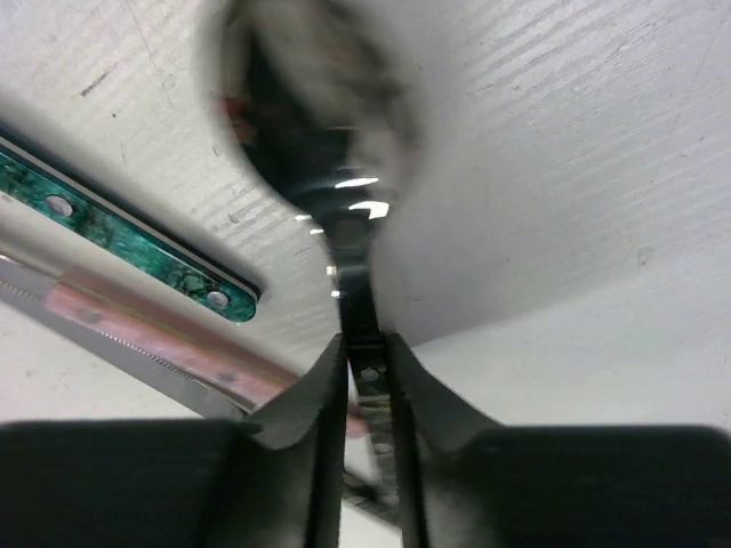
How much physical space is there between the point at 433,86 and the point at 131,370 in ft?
0.48

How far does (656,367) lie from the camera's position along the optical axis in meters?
0.15

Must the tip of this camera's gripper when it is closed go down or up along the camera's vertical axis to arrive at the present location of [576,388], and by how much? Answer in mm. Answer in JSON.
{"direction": "down", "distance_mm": 20}

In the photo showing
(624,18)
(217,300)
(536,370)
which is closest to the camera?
(624,18)

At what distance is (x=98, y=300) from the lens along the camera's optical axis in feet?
0.44

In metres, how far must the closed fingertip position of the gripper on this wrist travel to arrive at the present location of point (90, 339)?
0.10

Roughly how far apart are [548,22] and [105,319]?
14.1 cm

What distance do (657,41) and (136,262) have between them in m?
0.14

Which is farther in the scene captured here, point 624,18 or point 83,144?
point 83,144

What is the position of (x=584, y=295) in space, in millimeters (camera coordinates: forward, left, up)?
(132, -62, -4)

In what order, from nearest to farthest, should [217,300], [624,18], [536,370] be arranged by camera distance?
[624,18] → [217,300] → [536,370]

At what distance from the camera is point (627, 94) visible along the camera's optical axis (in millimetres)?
97

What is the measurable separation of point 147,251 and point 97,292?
29 millimetres

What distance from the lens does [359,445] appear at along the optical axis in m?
0.18

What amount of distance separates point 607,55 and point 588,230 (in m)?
0.04

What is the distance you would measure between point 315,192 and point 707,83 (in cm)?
8.8

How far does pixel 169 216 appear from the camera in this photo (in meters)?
0.12

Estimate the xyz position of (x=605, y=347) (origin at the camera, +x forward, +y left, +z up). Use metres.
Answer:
(0.145, -0.075, -0.022)

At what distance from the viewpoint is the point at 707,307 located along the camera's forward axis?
132mm

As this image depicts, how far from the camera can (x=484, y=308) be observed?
0.14 meters

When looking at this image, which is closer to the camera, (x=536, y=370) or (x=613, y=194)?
(x=613, y=194)

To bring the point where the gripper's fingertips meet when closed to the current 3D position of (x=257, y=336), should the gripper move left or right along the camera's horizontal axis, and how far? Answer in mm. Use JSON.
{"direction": "left", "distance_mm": 38}

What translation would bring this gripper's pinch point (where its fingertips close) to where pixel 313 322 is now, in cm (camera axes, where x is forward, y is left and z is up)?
(-0.4, 1.8, 0.5)

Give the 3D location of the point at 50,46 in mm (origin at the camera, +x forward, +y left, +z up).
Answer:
(97, 71, 52)

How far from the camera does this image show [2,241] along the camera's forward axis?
0.428 ft

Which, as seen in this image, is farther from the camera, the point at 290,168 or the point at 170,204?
the point at 170,204

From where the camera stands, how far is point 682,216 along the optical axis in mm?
114
